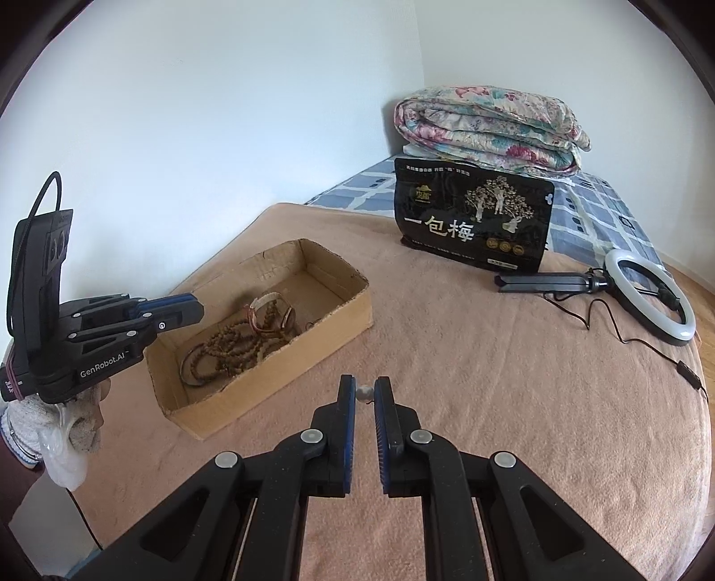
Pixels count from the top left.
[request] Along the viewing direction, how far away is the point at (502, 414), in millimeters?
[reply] Its depth is about 227 mm.
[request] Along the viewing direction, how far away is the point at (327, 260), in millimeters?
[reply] Its depth is about 360 mm.
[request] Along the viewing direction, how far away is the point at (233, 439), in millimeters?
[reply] Its depth is about 240 mm.
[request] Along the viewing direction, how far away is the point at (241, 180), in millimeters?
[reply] Its depth is about 520 mm.
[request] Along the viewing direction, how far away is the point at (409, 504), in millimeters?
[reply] Its depth is about 183 mm.
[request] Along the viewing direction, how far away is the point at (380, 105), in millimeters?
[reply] Its depth is about 833 mm.
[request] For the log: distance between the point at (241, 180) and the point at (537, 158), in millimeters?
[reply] Just about 950 mm.
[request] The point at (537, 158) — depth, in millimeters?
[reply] That's 718 mm.
